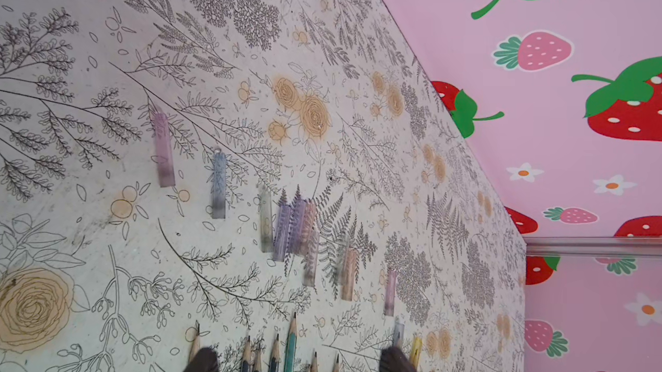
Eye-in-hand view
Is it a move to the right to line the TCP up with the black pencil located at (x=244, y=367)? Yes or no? no
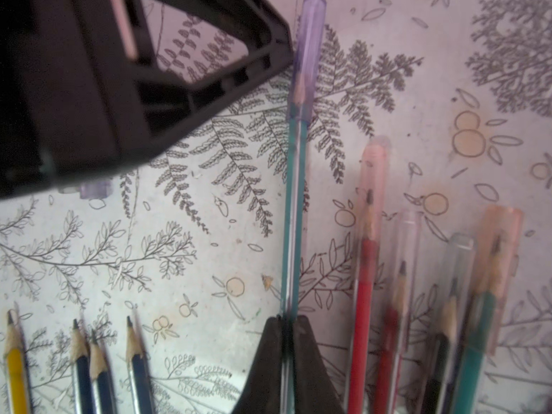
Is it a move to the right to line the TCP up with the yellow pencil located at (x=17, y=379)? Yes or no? no
